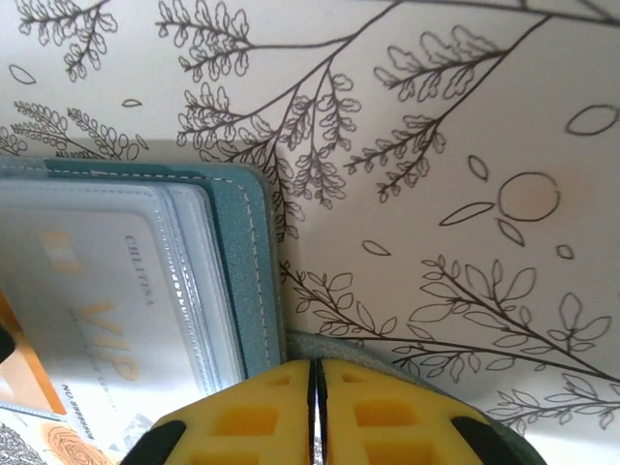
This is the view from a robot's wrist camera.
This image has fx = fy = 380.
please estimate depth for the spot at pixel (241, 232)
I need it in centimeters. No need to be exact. About 7 centimeters.
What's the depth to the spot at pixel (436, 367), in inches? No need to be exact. I'd estimate 3 inches.
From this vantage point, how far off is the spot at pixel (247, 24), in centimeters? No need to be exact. Roughly 6 centimeters from the viewpoint.
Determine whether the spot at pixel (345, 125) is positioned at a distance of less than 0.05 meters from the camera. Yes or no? No
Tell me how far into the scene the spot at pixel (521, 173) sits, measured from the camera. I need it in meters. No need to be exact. About 0.06 meters.
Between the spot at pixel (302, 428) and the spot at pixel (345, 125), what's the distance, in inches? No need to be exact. The distance is about 2 inches.
